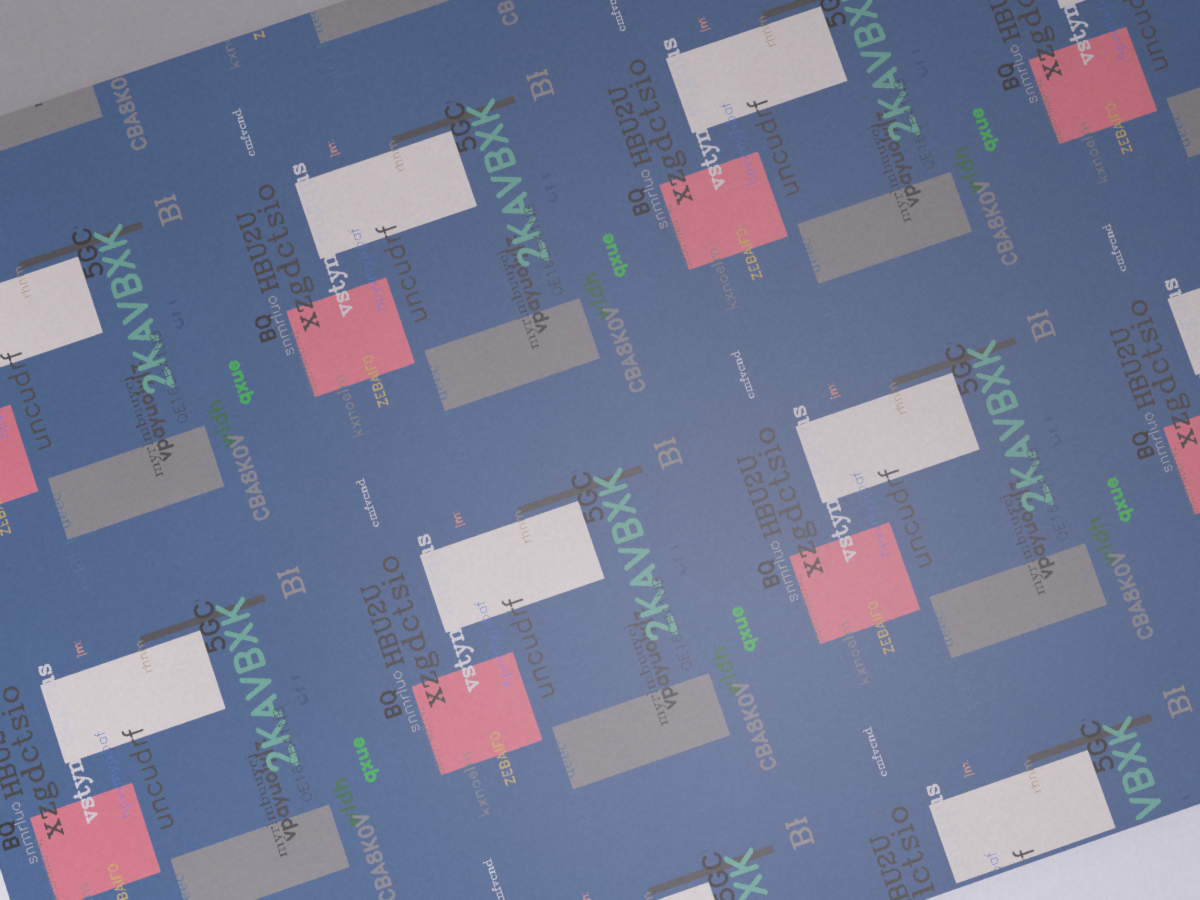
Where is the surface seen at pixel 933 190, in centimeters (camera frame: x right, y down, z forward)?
(5.4, -4.2, 33.3)

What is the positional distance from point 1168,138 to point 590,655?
0.411 ft

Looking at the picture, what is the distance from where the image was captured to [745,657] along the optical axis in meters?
0.33

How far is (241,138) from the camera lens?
33.4 centimetres

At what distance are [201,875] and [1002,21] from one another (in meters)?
0.19

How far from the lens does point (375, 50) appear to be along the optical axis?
33.5cm

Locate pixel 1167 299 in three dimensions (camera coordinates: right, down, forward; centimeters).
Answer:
(9.1, -2.4, 33.2)

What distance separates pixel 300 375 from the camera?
33.1 cm

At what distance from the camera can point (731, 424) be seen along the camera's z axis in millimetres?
330

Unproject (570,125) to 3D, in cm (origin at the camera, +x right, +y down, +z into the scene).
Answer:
(-0.5, -5.3, 33.4)

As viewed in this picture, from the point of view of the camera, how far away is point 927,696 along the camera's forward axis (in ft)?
1.07

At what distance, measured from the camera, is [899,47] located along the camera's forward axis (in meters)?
0.34

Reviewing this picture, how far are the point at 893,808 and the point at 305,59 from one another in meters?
0.15

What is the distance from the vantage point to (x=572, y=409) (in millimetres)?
330

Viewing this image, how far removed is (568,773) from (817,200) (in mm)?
100

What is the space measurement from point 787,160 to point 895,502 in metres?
0.06

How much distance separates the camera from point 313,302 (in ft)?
1.09

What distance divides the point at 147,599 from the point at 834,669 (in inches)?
4.32
